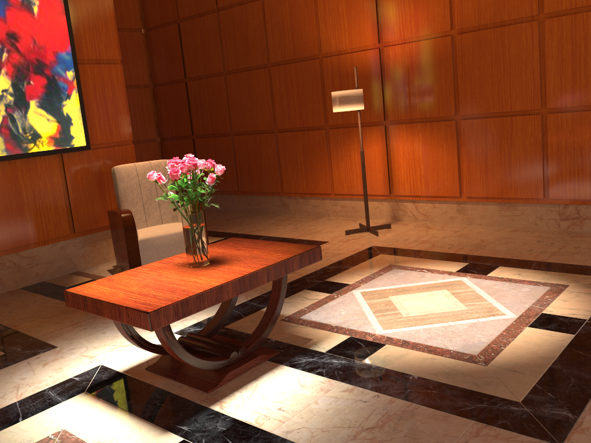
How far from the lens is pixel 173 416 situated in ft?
8.53

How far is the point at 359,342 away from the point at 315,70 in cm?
409

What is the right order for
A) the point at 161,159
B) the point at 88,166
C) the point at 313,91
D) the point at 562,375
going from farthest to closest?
the point at 161,159 > the point at 313,91 > the point at 88,166 > the point at 562,375

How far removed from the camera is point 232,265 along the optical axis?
2994 millimetres

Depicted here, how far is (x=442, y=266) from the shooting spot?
175 inches

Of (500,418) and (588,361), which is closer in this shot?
(500,418)

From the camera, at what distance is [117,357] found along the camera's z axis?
3.33 m

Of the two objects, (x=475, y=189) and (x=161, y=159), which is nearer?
(x=475, y=189)

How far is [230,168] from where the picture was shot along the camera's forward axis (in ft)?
25.5

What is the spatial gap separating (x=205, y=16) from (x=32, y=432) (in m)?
6.11

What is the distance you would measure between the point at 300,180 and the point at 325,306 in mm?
3371

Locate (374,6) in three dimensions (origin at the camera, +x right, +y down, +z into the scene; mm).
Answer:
(811, -2222, 5869)

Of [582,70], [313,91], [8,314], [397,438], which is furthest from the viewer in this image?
[313,91]

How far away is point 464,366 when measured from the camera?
2.80m

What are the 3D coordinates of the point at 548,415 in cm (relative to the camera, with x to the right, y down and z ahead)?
(101, 77, 232)

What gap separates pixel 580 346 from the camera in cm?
289

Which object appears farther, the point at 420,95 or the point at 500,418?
the point at 420,95

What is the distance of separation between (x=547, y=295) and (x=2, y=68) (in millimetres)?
4528

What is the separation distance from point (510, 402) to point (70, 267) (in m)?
4.25

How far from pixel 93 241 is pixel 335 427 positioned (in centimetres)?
388

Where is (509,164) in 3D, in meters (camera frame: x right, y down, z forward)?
(1.98, -0.53, 5.32)

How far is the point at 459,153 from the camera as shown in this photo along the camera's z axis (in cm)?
564

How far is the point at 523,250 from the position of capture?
465cm
